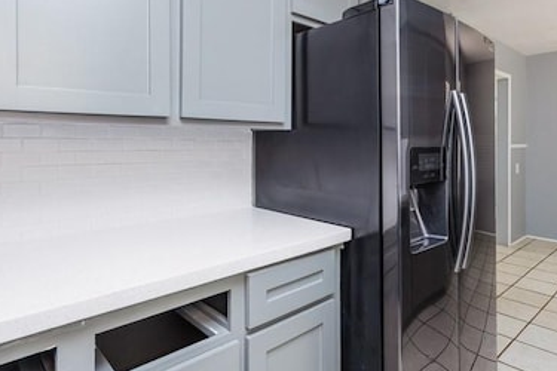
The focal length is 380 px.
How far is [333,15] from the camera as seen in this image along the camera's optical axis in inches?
67.3

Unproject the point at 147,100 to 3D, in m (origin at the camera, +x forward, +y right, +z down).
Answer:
(1.25, -0.40, -0.28)

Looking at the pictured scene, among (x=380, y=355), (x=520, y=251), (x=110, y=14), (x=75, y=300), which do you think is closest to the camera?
(x=75, y=300)

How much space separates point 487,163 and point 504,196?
305cm

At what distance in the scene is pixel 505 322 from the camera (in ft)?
8.83

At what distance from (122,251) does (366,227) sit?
0.80 meters

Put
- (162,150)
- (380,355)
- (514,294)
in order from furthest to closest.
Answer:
(514,294) → (162,150) → (380,355)

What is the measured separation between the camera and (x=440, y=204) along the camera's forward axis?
1.51 meters

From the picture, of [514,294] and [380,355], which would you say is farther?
[514,294]

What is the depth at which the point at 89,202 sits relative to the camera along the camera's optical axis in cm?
152

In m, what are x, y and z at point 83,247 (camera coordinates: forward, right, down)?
(1.30, -0.59, 0.18)

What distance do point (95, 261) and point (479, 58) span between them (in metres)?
1.69

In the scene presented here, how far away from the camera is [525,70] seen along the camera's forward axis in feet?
14.8

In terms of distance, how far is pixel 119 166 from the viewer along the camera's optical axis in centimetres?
158

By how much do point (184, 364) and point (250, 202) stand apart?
97 centimetres

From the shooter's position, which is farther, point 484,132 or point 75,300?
point 484,132

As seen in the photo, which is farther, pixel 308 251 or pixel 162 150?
pixel 162 150

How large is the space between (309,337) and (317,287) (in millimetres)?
164

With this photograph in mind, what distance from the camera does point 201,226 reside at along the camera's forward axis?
1551 millimetres

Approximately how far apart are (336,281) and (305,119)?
2.15 feet

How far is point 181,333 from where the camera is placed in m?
1.35

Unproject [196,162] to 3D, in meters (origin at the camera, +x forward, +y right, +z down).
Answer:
(1.77, -0.35, -0.11)

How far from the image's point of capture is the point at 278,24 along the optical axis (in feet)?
4.96
